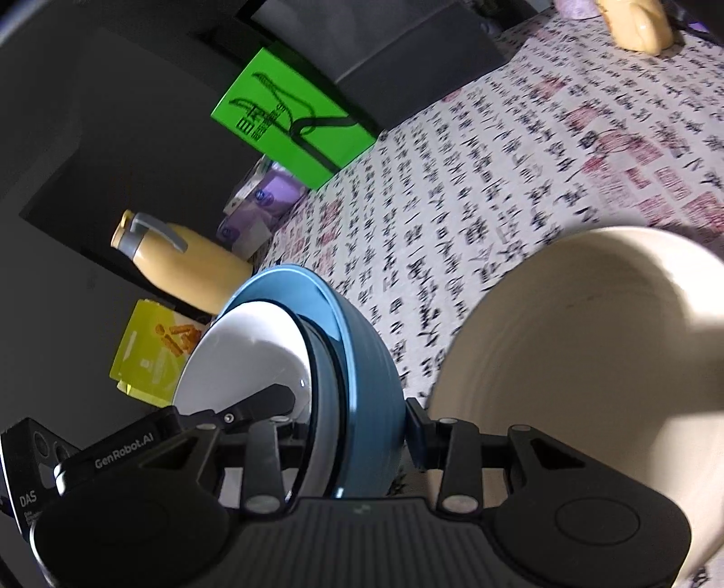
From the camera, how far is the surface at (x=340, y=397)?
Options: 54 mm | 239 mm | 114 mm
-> 114 mm
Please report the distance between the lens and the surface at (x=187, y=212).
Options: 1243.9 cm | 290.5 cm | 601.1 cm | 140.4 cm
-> 290.5 cm
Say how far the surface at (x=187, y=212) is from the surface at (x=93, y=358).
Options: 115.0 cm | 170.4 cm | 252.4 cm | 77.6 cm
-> 170.4 cm
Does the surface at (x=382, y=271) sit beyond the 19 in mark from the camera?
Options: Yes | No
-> No
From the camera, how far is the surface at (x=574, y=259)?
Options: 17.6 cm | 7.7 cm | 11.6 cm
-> 17.6 cm
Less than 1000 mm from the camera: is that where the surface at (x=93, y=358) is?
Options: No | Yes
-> No
